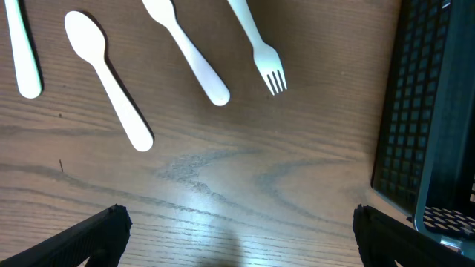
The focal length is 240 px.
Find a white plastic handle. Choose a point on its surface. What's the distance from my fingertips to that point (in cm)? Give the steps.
Where the fingertips would meet: at (237, 219), depth ≈ 9.5 cm
White plastic handle: at (137, 132), depth ≈ 26.2 cm
Ahead = object depth - fingertip depth = 26.2 - 9.5 = 16.7 cm
Right of the fingertips ≈ -11.0 cm
Down from the fingertips ≈ -3.6 cm
Total distance = √(ahead² + right² + down²) = √(16.7² + (-11.0)² + (-3.6)²) = 20.3 cm
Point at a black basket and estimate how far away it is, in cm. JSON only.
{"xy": [424, 162], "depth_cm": 19.6}
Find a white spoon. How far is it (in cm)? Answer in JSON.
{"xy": [84, 33], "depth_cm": 25.5}
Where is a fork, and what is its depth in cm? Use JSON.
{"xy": [266, 58], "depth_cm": 26.0}
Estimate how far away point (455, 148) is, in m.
0.277
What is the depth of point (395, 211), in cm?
28.2
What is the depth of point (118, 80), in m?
0.261
